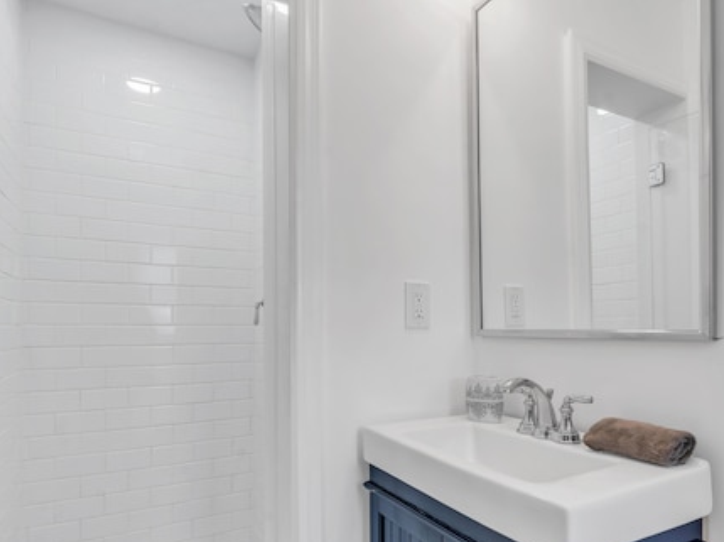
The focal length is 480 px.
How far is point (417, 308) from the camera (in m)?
1.30
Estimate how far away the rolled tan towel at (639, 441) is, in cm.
86.3
